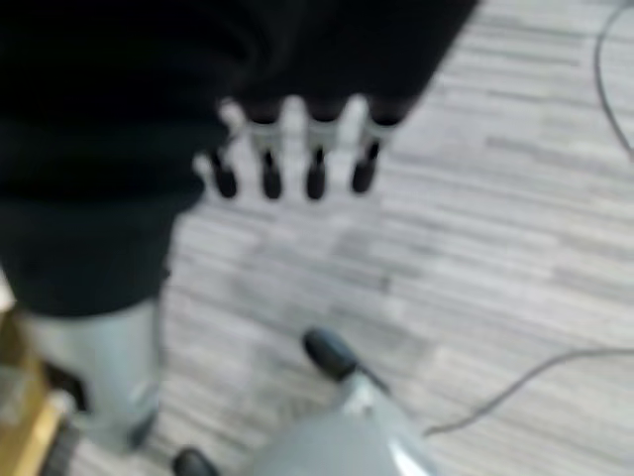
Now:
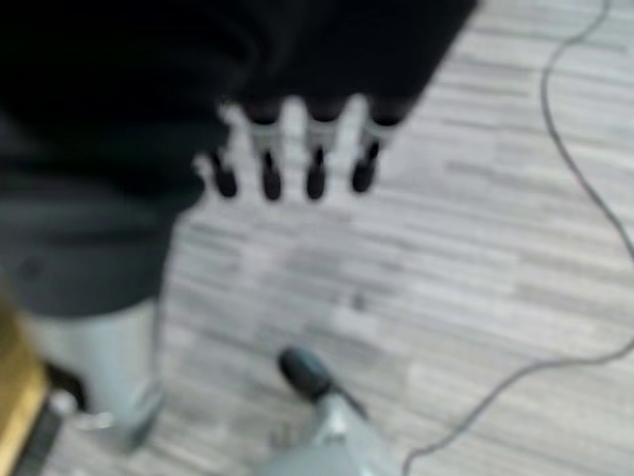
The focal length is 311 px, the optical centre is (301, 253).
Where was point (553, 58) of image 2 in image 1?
[608, 22]
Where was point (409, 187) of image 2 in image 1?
[444, 165]
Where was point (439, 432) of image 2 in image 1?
[461, 414]
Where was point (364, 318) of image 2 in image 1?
[390, 301]
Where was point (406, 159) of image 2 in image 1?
[442, 134]
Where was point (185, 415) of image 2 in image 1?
[216, 385]
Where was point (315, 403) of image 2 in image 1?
[339, 382]
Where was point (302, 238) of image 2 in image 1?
[329, 218]
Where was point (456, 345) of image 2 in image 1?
[486, 330]
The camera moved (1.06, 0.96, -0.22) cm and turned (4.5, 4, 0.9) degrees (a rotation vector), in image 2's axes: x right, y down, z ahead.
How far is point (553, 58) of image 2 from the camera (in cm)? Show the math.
Match in image 1: (608, 22)
Lens distortion: too large to triangulate
Depth ~ 82.3 cm
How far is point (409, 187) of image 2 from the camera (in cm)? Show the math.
Match in image 1: (444, 165)
Lens distortion: small
With the camera's turn undone = (444, 165) rotated by (-4.5, -4, -0.9) degrees = (415, 191)
Parallax in x = 415 - 409 = 6 px, too small to triangulate
Depth ~ 73.1 cm
